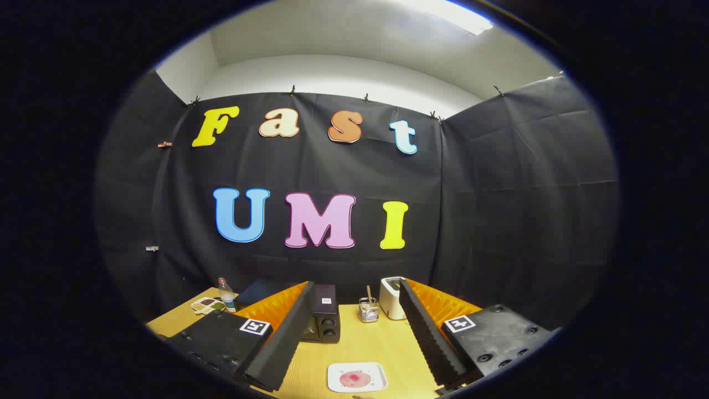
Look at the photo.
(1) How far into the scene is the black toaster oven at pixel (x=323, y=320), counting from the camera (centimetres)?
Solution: roughly 40.8 cm
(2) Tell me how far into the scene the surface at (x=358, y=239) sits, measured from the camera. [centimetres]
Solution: roughly 88.2 cm
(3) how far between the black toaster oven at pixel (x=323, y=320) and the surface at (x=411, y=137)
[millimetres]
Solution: roughly 1153 mm
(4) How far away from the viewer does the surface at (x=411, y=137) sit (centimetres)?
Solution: roughly 102.4 cm
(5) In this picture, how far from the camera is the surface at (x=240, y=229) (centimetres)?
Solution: roughly 73.2 cm
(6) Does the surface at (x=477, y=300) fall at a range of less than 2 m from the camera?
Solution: yes
